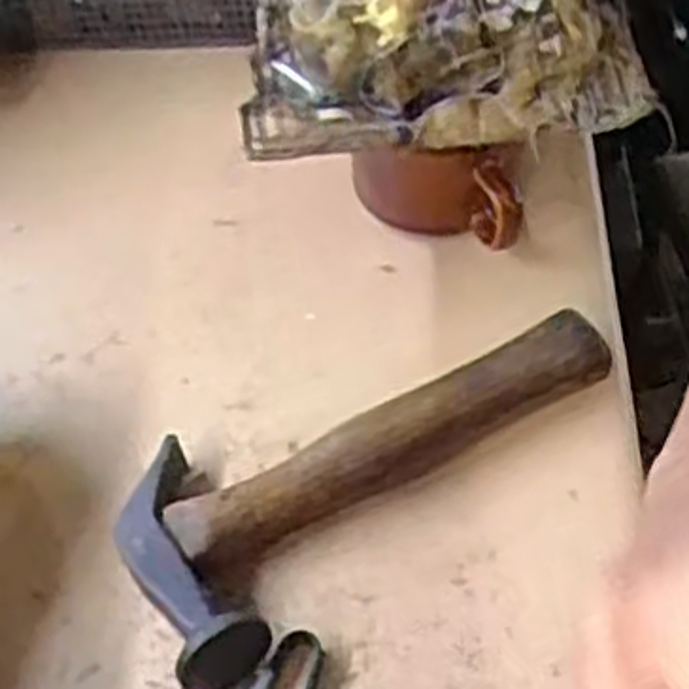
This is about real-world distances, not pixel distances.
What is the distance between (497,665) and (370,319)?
0.536 feet

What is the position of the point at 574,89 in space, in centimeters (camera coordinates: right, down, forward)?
(9.3, -10.2, 46.9)

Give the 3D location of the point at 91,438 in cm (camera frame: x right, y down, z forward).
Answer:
(-9.9, 3.8, 47.1)

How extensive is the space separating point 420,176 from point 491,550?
16.1 centimetres

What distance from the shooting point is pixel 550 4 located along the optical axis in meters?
0.453

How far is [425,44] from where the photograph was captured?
453mm

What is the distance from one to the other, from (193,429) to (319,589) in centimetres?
8.9

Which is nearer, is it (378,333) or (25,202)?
(378,333)

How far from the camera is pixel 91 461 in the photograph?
46.7 centimetres

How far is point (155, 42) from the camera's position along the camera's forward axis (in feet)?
2.081

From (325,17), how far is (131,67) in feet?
0.612

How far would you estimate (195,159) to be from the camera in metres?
0.563

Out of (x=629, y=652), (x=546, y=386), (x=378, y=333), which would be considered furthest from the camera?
(x=378, y=333)

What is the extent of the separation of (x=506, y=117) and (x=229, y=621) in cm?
22.6

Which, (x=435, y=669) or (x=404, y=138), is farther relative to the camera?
(x=404, y=138)

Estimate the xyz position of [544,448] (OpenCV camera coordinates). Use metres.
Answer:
(0.079, 0.041, 0.453)

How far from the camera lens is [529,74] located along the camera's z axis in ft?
1.526

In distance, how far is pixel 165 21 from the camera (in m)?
0.609

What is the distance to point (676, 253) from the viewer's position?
0.848 meters

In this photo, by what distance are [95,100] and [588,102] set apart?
0.839 ft

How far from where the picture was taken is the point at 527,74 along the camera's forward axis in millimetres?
466

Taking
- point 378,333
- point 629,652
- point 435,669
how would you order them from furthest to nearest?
point 378,333, point 435,669, point 629,652

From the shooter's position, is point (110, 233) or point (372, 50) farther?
point (110, 233)
